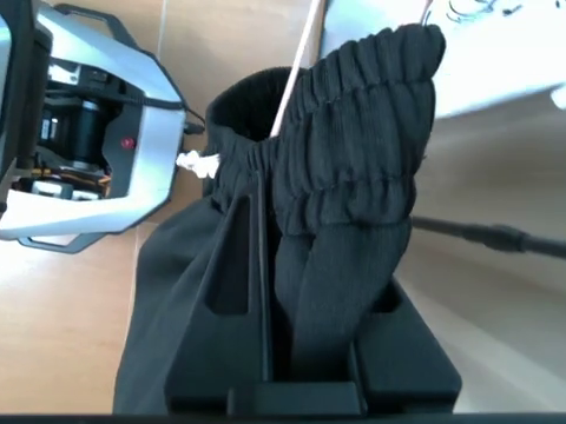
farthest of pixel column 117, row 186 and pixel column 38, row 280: pixel column 38, row 280
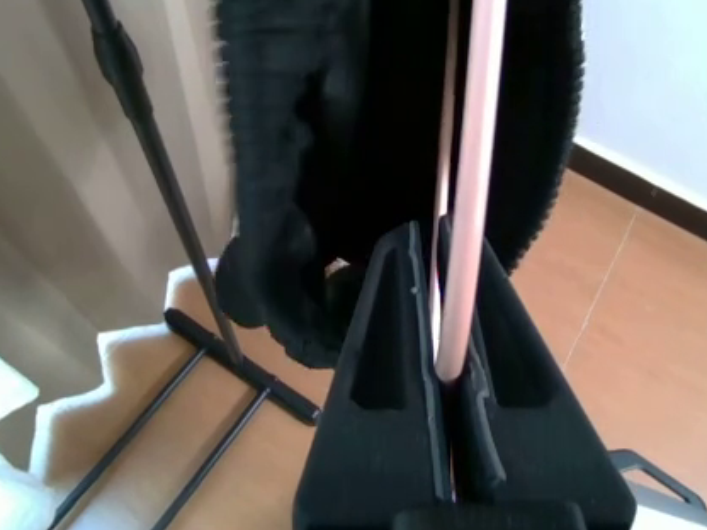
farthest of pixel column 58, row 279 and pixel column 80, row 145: pixel column 58, row 279
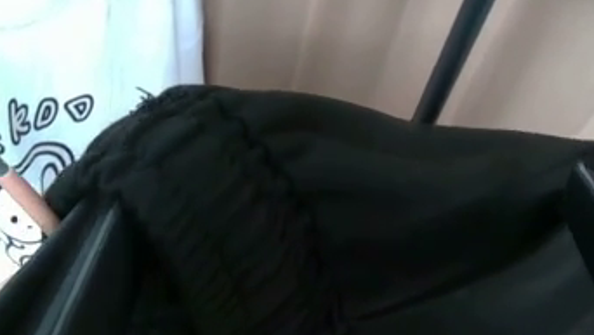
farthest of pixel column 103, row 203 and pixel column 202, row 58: pixel column 202, row 58
